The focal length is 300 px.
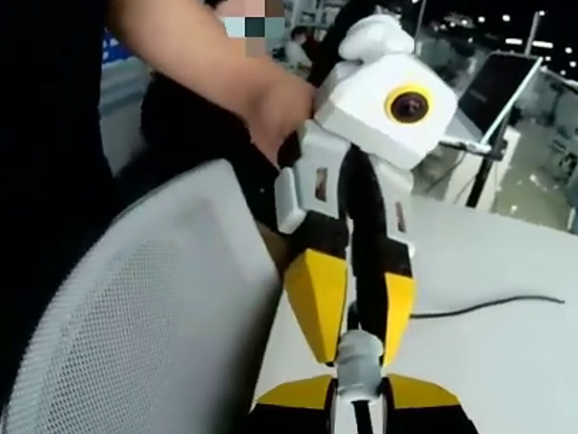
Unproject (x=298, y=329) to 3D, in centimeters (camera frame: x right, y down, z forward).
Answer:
(0.8, 13.0, 33.4)

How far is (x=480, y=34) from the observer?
3.153 metres

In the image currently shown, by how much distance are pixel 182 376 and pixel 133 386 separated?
0.060 metres

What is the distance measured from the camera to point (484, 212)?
0.591 meters

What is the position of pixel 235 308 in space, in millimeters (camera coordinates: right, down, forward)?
(-67, 108, 351)

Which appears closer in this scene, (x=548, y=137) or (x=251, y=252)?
(x=251, y=252)

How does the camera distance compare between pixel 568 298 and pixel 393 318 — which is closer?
pixel 393 318

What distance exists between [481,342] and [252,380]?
0.964 feet

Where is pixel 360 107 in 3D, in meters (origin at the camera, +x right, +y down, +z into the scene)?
(0.037, -0.060, 0.152)

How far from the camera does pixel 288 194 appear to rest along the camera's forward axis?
15.3 cm

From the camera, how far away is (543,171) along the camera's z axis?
10.478 ft

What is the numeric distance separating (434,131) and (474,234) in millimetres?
465

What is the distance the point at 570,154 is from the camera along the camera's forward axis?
107.08 inches

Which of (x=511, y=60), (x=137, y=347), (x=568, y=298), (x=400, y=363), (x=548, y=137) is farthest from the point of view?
(x=548, y=137)

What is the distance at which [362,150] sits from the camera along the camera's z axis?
18.2 cm

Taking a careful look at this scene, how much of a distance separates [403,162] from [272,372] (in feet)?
0.796

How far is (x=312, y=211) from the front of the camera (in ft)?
0.479

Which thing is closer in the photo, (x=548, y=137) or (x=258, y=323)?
(x=258, y=323)

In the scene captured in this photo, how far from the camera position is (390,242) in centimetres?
15.6

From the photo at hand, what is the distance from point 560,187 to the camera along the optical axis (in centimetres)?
282.1

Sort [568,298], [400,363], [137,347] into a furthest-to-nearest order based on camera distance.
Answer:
1. [568,298]
2. [400,363]
3. [137,347]

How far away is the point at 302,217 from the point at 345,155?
5.2cm

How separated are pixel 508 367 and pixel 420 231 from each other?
29.5 cm
